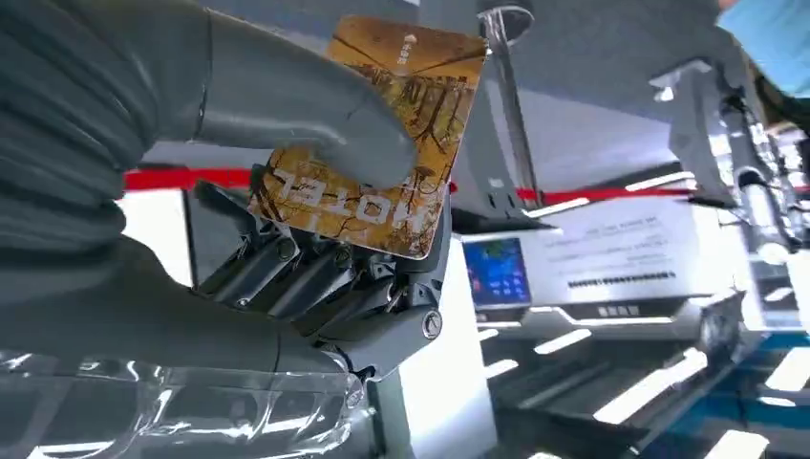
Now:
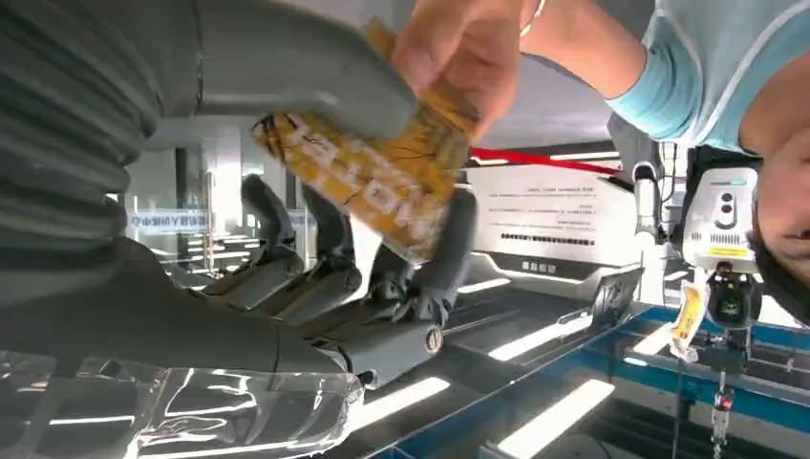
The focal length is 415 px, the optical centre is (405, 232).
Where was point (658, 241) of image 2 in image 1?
[791, 250]
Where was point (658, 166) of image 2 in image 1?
[764, 169]
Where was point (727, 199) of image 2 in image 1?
out of view
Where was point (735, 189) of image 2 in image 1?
out of view
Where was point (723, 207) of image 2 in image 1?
out of view
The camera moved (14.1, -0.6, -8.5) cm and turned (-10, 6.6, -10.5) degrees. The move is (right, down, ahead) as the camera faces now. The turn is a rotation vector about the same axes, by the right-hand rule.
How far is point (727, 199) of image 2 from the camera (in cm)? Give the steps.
Match in image 1: out of view, so can't triangulate
Estimated depth: about 142.5 cm
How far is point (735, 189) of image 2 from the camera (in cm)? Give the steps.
Match in image 1: out of view, so can't triangulate
Estimated depth: about 140.3 cm
